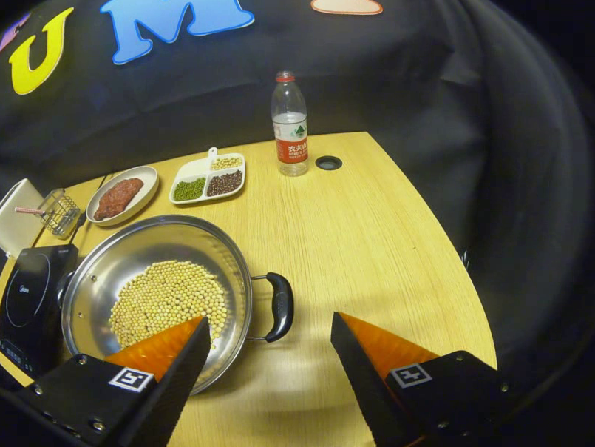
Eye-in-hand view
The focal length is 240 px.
Query: Find the distance between the pot @ (162, 287) and the camera. Report lengths in centimeters. Round it. Use a full sentence.
Result: The pot @ (162, 287) sits 28 centimeters from the camera.
Query: Is it more than 40 centimeters from the camera to the table @ (353, 247)? Write 1 for yes and 0 for no.
Result: 0
Query: what's the gap in depth from the spot at (229, 257) to the spot at (316, 192)
Report lengths in centimeters. Round it. Use a full sentence.
Result: Measured from the camera, the spot at (316, 192) sits behind the spot at (229, 257) by 15 centimeters.
